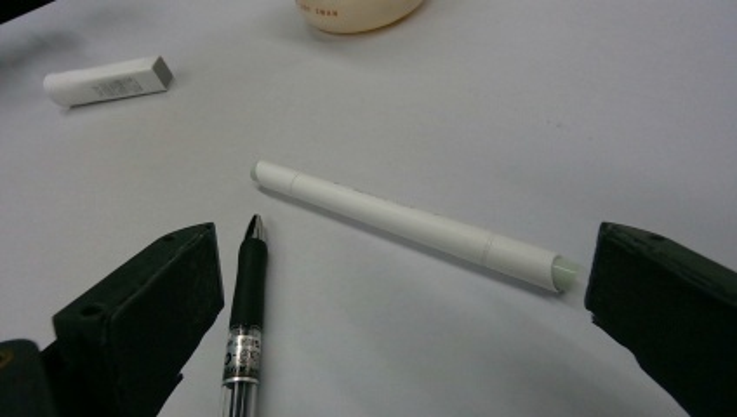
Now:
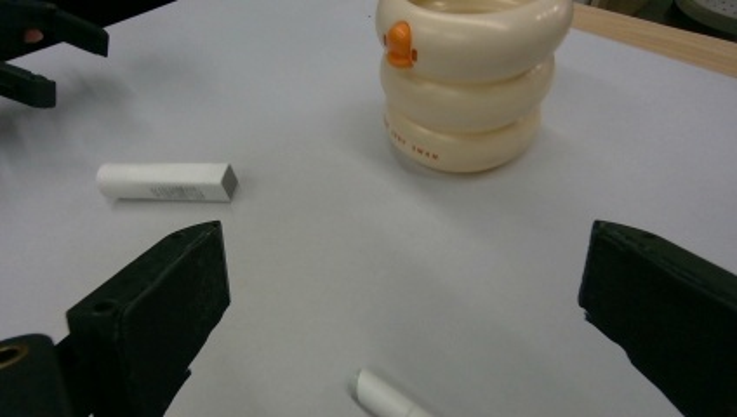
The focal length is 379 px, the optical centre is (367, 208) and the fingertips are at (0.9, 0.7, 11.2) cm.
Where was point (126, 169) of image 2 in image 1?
[68, 73]
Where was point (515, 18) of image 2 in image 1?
out of view
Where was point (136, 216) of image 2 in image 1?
[86, 118]
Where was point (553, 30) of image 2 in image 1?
out of view
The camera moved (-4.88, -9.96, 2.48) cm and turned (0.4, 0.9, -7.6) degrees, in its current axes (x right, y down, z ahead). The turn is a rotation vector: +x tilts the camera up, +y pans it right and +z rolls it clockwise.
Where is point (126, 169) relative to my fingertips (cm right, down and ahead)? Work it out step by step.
In image 1: (68, 73)
Lens distortion: small
With the camera's turn undone = (68, 73) rotated by (-0.4, -0.9, 7.6) degrees = (80, 35)
Shift in y = 35 - 169 = -134 px
Pixels from centre = 35 - 208 = -173 px
Depth = (focal length * move down - pixels from centre * move ahead) / shift = (379 * (-9.96) - (-173) * 2.48) / (-134) = (-3774.84 - (-429.04)) / (-134) = -3345.8 / (-134) = 25.0 cm
Right of the camera: about -16.1 cm
Down from the camera: about -2.6 cm
Offset = (right, down, depth) - fingertips = (-16.1, -2.6, 25.0) - (0.9, 0.7, 11.2) = (-17.0, -3.3, 13.8) cm
Is that point where the fingertips would close? no
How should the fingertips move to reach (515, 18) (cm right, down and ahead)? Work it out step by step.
In image 1: out of view, so can't triangulate
Depth by eye: about 17.4 cm
Right of the camera = (x - centre x) * depth / focal length = (515 - 367) * 17.4 / 379 = 6.8 cm
Down from the camera = (y - centre y) * depth / focal length = (18 - 208) * 17.4 / 379 = -8.7 cm
Offset = (right, down, depth) - fingertips = (6.8, -8.7, 17.4) - (0.9, 0.7, 11.2) = (5.9, -9.4, 6.2) cm
Is that point where the fingertips would close? no
